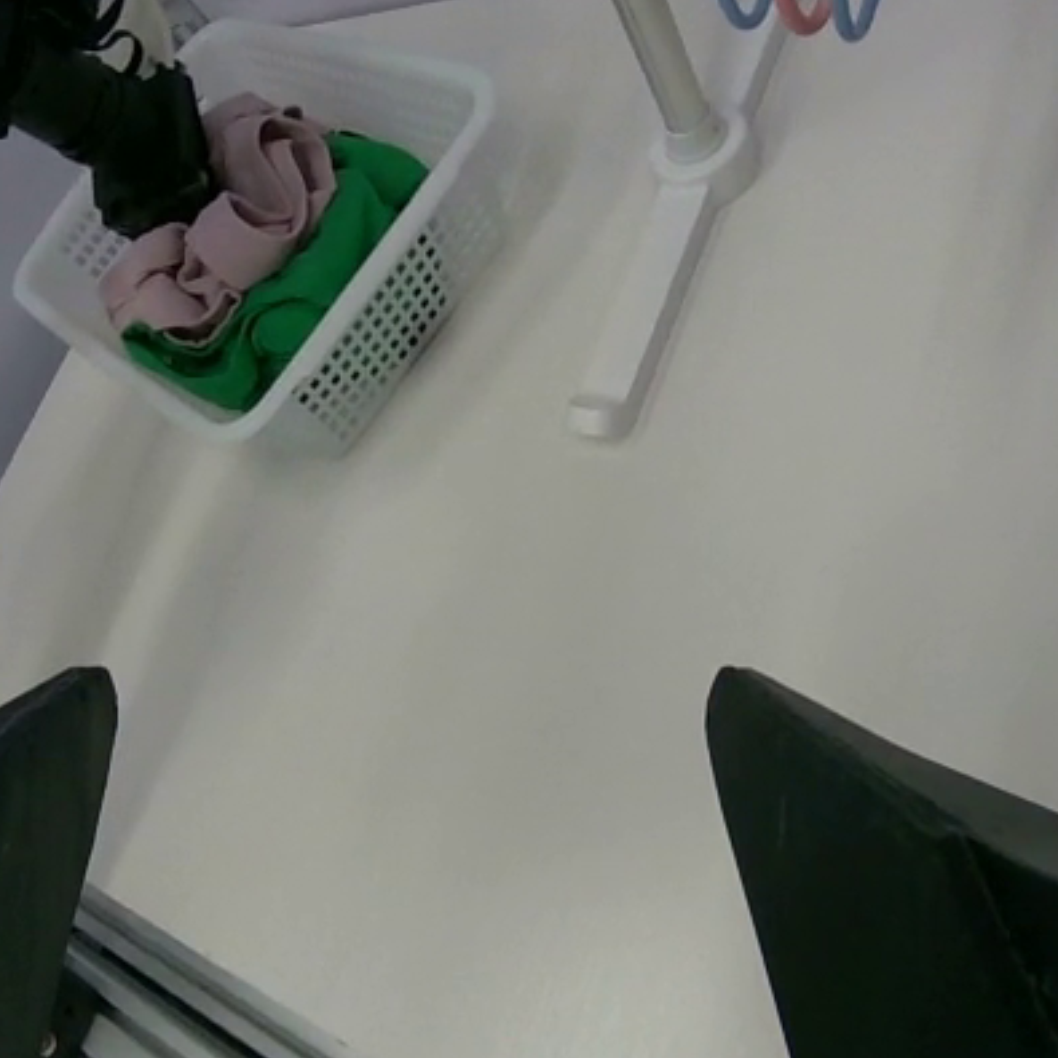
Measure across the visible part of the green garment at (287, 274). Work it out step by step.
Actual size ≈ 21.2 cm
Endpoints: (174, 382), (411, 157)
Size in pixels = √((411 − 174)² + (382 − 157)²) = 327 px
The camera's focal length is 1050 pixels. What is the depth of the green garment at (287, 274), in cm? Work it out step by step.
Distance = focal length × actual size / size in pixels = 1050 × 21.2 / 327 = 68.1 cm
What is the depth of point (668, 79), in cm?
54.1
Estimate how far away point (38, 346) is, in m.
0.930
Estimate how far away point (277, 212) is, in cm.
62.9
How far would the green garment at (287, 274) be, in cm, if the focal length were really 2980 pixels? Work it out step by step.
Distance = focal length × actual size / size in pixels = 2980 × 21.2 / 327 = 193.2 cm
